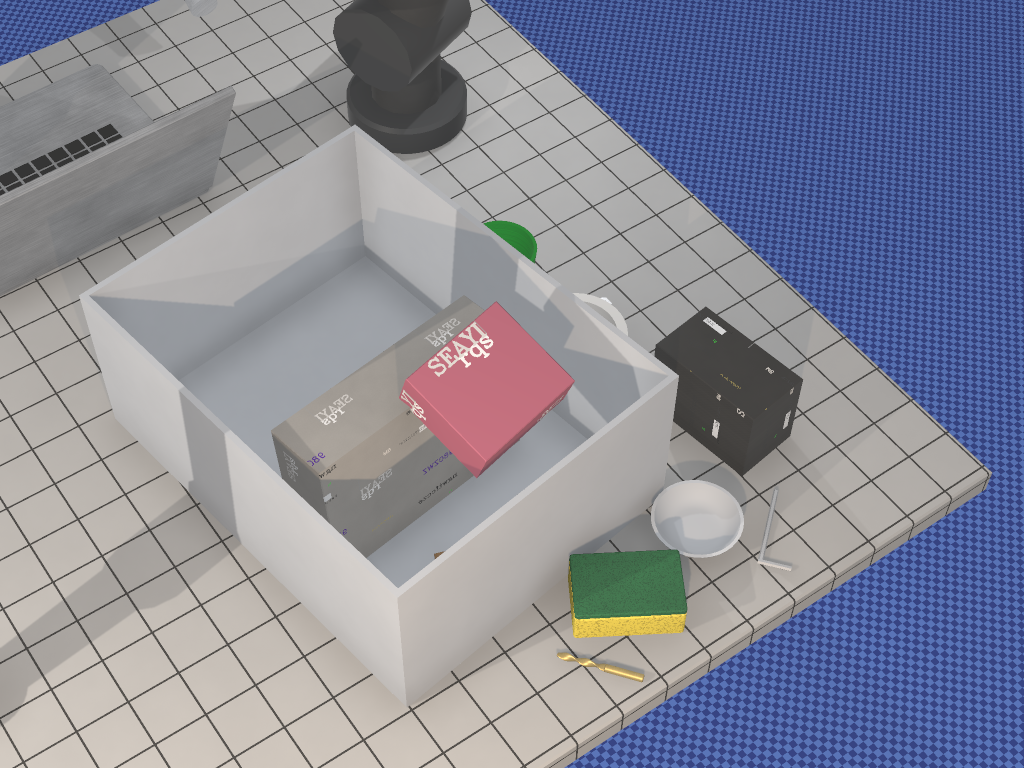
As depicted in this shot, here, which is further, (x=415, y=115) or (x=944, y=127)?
(x=944, y=127)

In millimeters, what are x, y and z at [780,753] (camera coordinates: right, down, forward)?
(334, 460, 2102)

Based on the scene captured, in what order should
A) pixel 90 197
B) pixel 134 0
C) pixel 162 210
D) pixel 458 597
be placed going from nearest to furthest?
1. pixel 458 597
2. pixel 90 197
3. pixel 162 210
4. pixel 134 0

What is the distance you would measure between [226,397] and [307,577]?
0.253 meters

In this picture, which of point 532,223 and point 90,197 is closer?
point 90,197

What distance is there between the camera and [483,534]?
126.5cm

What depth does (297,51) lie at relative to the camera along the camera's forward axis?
184.7 cm

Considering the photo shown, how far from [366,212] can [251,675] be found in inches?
18.33

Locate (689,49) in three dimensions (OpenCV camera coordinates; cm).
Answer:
(30.7, -57.9, 292.0)

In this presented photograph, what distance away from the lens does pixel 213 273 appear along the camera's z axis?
59.12 inches

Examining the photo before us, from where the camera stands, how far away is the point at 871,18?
9.758 feet

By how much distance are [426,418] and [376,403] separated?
45 millimetres

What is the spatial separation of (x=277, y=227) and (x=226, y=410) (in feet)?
0.567

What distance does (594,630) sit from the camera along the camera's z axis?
4.551 ft

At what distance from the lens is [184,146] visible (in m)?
1.560

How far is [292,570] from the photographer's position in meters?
1.382

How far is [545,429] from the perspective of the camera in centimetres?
152.7

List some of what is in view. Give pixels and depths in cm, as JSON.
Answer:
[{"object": "sponge", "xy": [627, 593], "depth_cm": 138.1}]
